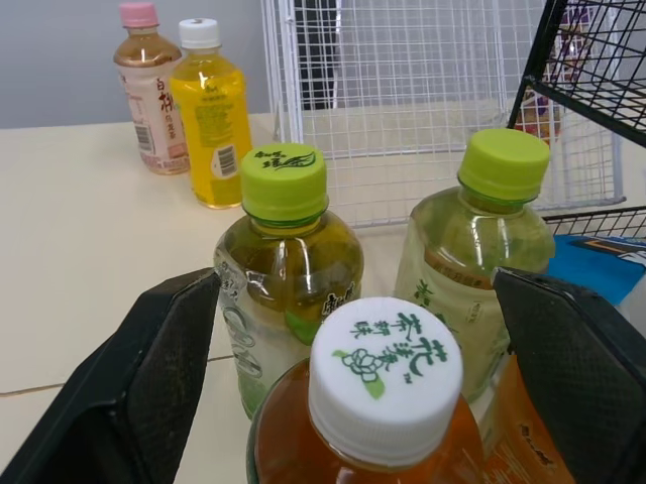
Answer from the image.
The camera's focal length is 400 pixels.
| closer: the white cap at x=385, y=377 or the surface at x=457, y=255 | The white cap at x=385, y=377. |
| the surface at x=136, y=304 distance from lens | 7.2 centimetres. |
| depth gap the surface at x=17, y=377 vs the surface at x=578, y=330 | 17.8 centimetres. |
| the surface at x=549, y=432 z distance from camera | 7.7 centimetres. |
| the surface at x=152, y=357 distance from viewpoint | 6.2 centimetres. |
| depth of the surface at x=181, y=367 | 7.2 centimetres. |
